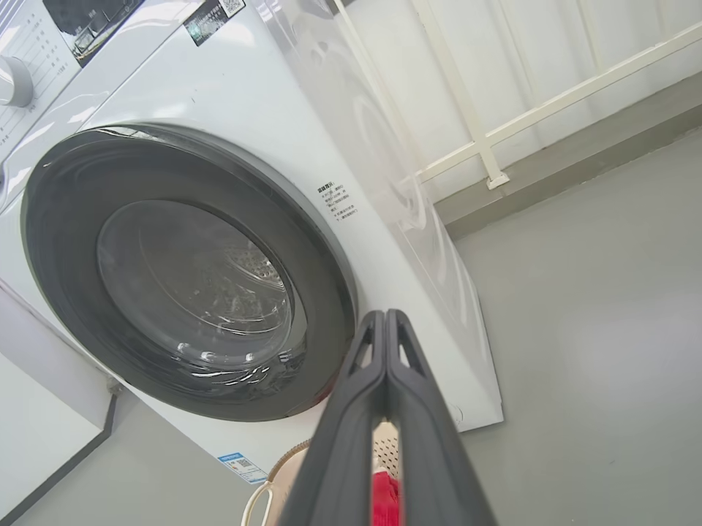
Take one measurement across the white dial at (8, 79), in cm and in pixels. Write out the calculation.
Actual size ≈ 5.4 cm
Edge pixels: (6, 104), (10, 57)
Size in the image = √((10 − 6)² + (104 − 57)²) = 47 px
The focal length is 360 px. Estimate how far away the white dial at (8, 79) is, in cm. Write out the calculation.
Depth = focal length × actual size / size in the image = 360 × 5.4 / 47 = 41.4 cm
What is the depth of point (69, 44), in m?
0.38
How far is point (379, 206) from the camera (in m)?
0.45
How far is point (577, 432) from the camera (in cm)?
54.6
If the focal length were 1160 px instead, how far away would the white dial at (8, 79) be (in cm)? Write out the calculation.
Depth = focal length × actual size / size in the image = 1160 × 5.4 / 47 = 133.3 cm
